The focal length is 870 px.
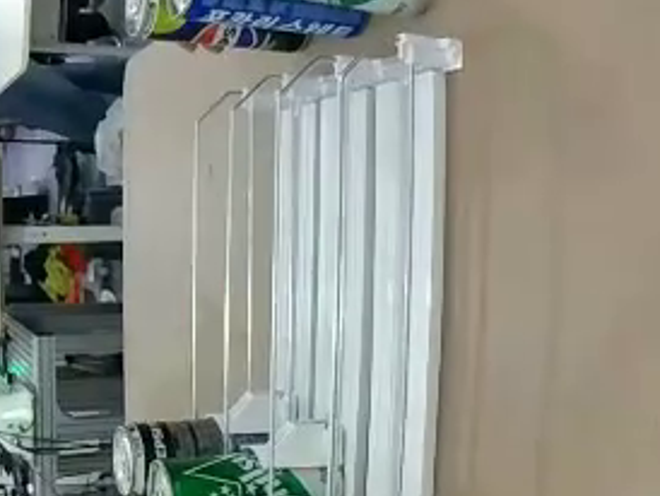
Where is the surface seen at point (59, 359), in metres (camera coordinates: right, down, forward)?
(-0.822, 0.333, 2.565)

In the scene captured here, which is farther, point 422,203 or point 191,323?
point 191,323

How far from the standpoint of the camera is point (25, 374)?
2600 mm

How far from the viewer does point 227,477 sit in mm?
569

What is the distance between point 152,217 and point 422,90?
0.555 m

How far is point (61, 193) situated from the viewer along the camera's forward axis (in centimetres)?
425.0

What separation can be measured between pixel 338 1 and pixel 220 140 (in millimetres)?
336

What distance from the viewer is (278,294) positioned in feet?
2.350

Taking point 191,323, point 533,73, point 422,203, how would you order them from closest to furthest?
point 533,73, point 422,203, point 191,323

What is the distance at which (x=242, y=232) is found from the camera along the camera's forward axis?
2.618ft

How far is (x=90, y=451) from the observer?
8.882 feet

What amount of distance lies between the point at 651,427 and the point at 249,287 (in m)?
0.456

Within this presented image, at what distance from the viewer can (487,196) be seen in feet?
1.639

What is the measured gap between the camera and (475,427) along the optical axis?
502 millimetres

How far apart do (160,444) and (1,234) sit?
1959mm

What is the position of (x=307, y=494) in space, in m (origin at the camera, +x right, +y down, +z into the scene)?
(-0.014, 0.173, 0.602)

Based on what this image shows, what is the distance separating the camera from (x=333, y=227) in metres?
0.642

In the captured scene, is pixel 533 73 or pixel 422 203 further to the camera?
pixel 422 203

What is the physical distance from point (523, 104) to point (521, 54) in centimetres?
2.9

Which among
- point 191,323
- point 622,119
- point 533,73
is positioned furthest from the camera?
point 191,323

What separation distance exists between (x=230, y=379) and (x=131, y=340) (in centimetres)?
33.2

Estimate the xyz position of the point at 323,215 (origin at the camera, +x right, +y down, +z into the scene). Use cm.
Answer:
(-0.4, -2.4, 65.2)
